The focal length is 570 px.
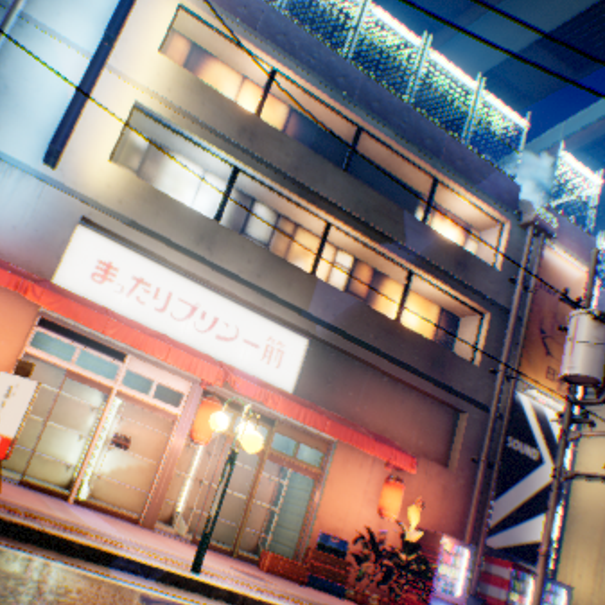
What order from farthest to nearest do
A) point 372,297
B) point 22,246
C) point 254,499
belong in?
1. point 372,297
2. point 254,499
3. point 22,246

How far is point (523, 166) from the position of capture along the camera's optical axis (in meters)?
37.8

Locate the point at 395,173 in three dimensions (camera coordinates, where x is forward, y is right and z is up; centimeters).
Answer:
(1766, 254, 373)

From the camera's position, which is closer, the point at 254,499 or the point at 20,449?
the point at 20,449

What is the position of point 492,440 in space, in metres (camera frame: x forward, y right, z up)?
(16.70, 5.02, -3.82)

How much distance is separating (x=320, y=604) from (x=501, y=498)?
8.46 m

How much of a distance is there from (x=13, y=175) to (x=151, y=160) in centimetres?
362

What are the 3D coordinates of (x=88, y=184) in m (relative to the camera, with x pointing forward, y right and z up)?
(11.53, -4.49, 2.48)

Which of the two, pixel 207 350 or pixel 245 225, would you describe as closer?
pixel 207 350

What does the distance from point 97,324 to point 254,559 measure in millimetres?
6322

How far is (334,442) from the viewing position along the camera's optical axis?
13921 millimetres

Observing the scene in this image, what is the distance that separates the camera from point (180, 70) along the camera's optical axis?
43.3ft

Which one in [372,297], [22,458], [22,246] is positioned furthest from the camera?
[372,297]

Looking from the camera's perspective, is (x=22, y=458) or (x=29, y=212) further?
(x=22, y=458)

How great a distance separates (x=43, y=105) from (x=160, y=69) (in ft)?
9.52

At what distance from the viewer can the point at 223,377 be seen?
11.4 meters

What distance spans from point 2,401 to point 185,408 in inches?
182

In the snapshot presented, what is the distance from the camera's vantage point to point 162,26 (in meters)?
13.1

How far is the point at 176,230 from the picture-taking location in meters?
12.5

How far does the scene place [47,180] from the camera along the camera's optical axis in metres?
11.1

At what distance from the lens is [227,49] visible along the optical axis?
578 inches

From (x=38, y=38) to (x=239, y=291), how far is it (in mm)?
6827

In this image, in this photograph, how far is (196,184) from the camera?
14.1m
